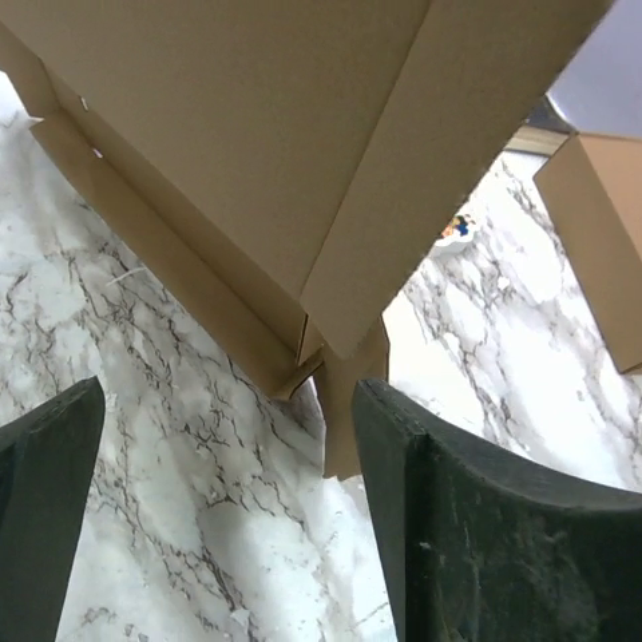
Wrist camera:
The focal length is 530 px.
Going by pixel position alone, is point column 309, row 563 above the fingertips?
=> no
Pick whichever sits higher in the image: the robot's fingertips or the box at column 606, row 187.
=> the box at column 606, row 187
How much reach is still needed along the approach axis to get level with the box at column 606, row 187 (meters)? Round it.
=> 0.23 m
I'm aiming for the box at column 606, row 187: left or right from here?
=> right
